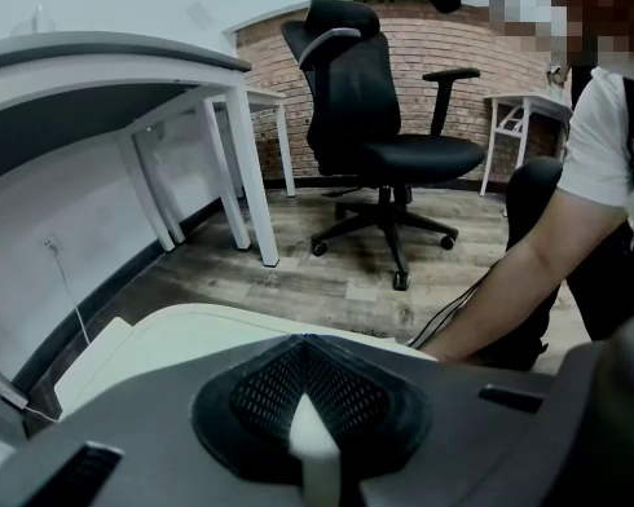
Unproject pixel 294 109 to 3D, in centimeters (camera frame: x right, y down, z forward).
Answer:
(-16.0, -111.1, 128.2)

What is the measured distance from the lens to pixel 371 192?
1376mm

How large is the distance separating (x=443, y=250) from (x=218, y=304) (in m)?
0.961

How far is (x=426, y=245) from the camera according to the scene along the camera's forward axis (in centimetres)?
84.7

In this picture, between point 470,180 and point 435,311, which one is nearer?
point 435,311

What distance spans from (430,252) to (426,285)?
208mm

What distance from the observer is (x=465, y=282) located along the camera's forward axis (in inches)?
25.40

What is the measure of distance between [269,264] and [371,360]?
775mm

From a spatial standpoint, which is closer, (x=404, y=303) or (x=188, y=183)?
(x=404, y=303)

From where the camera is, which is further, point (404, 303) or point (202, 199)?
point (202, 199)

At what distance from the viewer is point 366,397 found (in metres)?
0.066

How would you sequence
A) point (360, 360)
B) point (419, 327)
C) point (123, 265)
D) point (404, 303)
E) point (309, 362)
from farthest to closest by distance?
point (123, 265)
point (404, 303)
point (419, 327)
point (309, 362)
point (360, 360)

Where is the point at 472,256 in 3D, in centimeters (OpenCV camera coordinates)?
(68.7, 2.2, 75.0)

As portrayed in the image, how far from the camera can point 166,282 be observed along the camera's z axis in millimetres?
771

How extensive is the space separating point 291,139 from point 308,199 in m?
0.549

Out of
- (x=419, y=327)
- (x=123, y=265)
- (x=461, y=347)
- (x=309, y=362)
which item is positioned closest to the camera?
(x=309, y=362)

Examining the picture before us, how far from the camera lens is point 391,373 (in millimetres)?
67

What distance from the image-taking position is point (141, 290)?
72.8 centimetres

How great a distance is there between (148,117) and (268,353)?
1.012 metres

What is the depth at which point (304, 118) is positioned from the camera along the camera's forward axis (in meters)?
1.313

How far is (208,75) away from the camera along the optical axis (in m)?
0.323

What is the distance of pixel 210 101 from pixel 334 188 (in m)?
1.135

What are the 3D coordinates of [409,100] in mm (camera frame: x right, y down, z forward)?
(673, -1066, 1094)
